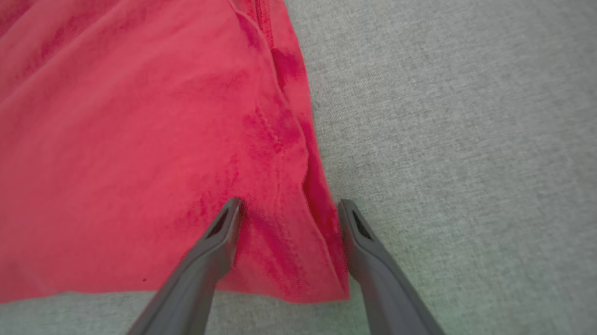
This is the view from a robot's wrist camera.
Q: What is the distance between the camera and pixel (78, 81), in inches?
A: around 5.5 in
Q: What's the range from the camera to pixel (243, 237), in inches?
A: around 3.9 in
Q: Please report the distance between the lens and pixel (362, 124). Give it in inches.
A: around 4.2 in
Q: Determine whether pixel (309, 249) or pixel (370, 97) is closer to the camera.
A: pixel (309, 249)
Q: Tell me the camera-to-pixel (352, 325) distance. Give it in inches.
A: around 3.3 in
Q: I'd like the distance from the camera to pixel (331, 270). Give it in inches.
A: around 3.4 in
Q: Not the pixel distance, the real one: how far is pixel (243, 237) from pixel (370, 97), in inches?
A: around 3.2 in
